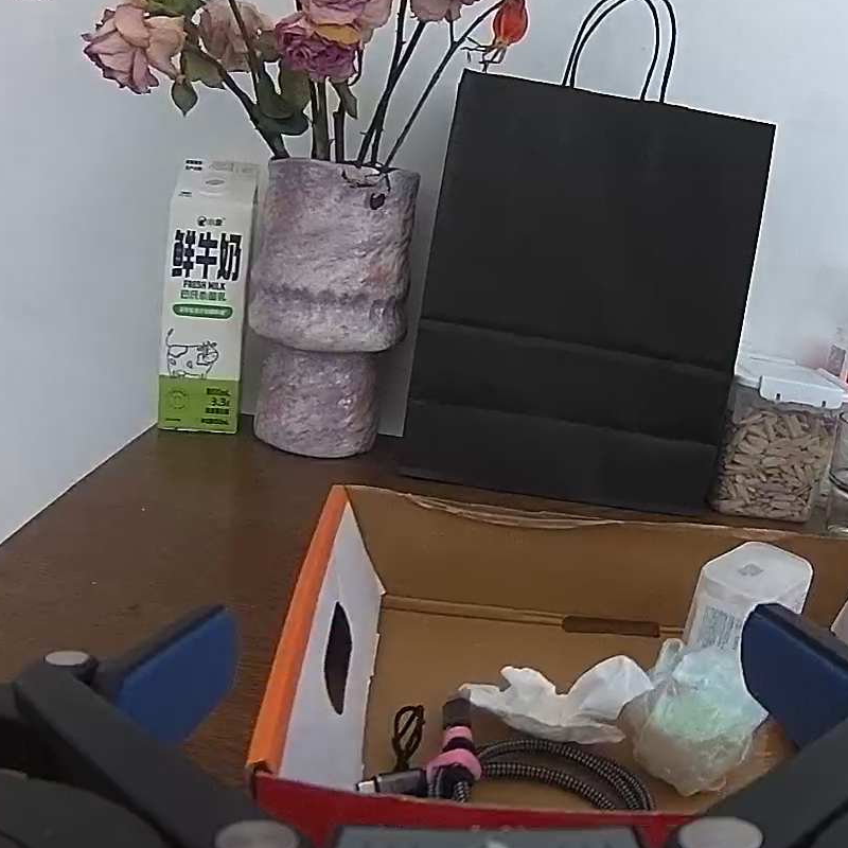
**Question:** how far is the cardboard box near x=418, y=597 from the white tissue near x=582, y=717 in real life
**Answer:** Close to 5.8 inches.

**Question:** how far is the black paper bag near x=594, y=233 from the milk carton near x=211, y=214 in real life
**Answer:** Close to 12.1 inches.

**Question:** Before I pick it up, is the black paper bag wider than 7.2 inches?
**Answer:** yes

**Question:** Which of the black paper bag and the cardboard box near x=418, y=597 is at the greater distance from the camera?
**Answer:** It would be the black paper bag.

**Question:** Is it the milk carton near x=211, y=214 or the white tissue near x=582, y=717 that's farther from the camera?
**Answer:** The milk carton lies farther out.

